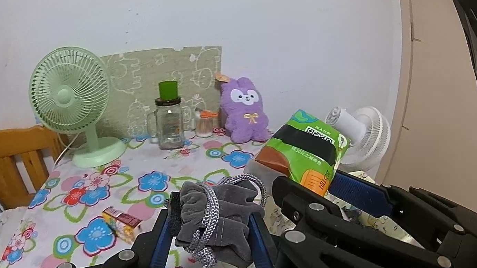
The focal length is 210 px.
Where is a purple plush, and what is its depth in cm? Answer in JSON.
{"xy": [240, 100], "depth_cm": 61.1}
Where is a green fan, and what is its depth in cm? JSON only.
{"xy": [69, 83], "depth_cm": 36.9}
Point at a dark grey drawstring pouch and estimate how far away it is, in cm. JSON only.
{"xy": [226, 244], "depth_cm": 10.2}
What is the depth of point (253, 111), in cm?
60.9
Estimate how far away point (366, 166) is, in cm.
63.2
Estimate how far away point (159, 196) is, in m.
0.410
